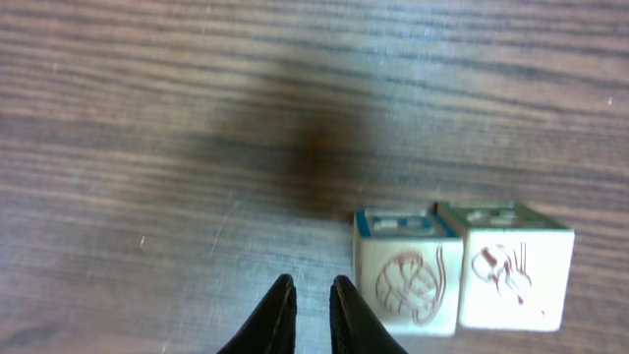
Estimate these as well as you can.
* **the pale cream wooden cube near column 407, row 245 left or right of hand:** right
